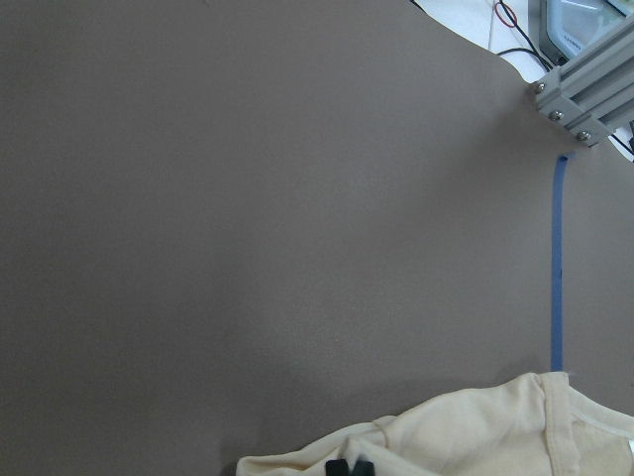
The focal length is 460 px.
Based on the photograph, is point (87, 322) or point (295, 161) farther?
point (295, 161)

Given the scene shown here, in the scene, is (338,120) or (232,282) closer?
(232,282)

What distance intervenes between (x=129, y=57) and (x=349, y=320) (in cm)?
16.8

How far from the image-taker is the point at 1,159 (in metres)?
0.183

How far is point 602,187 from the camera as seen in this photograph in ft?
1.252

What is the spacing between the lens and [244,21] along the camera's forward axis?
26.7 cm

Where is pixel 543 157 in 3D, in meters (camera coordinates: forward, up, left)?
(0.357, 0.065, -0.175)

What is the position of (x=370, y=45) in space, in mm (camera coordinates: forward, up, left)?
(311, 132, -36)

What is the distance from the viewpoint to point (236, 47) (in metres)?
0.258

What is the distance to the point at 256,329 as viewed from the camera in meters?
0.205

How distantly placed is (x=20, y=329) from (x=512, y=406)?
23.6 cm

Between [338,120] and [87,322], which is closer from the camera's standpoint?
[87,322]

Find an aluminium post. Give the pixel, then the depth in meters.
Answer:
(583, 94), 0.347 meters

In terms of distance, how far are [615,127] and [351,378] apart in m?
0.305

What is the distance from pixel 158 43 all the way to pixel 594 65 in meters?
0.294

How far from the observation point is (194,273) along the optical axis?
202mm

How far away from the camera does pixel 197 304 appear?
19.7cm

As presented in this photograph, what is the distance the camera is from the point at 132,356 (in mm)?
179
